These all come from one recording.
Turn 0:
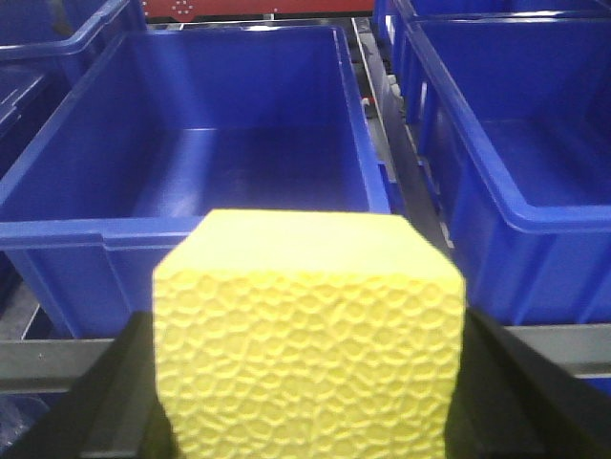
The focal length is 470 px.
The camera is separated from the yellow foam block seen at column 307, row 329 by 8.1 cm.
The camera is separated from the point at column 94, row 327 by 49.5 cm.
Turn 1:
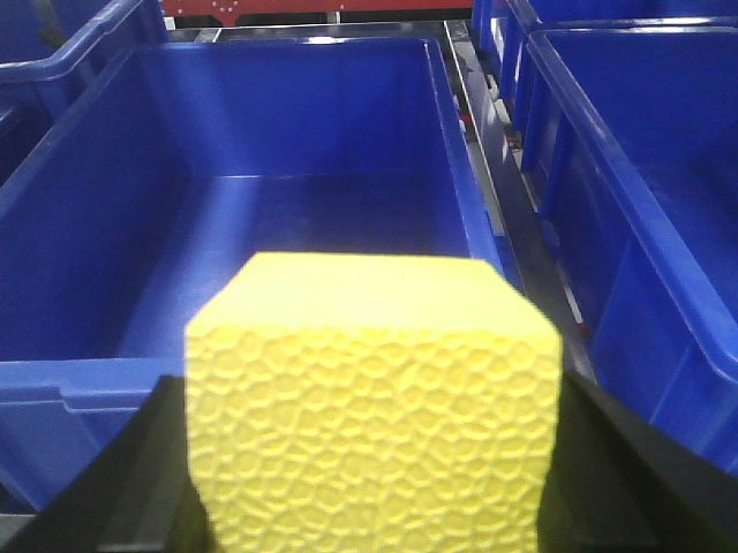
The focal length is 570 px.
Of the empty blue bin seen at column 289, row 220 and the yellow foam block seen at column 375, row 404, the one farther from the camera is the empty blue bin.
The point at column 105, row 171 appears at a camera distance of 55.7 cm.
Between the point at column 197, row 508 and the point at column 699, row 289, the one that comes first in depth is the point at column 197, row 508.
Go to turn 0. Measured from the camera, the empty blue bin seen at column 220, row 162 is 76.1 cm away.
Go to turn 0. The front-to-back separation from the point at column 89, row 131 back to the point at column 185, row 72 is 19.6 cm.
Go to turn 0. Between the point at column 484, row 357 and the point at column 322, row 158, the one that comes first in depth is the point at column 484, row 357.
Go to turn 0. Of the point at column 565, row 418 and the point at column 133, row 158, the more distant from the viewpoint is the point at column 133, row 158.
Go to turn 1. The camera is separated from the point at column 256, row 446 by 8.1 cm.
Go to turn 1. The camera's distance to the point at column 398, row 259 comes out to 11.1 cm.
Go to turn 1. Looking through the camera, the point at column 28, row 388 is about 29.5 cm away.
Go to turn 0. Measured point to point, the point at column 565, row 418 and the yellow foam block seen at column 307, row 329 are 4.0 cm apart.
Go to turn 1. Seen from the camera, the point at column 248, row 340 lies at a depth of 7.6 cm.
